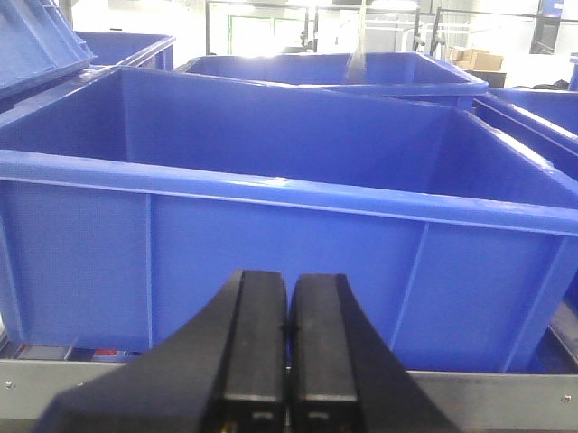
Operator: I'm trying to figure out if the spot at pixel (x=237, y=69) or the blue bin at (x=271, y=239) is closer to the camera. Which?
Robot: The blue bin at (x=271, y=239).
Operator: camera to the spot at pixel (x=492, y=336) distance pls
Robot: About 37.5 centimeters.
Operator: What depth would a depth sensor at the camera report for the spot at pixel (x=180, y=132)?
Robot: About 64.3 centimeters.
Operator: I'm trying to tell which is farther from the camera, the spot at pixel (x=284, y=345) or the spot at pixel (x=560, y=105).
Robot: The spot at pixel (x=560, y=105).
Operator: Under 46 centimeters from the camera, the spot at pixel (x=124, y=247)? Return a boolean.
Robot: True
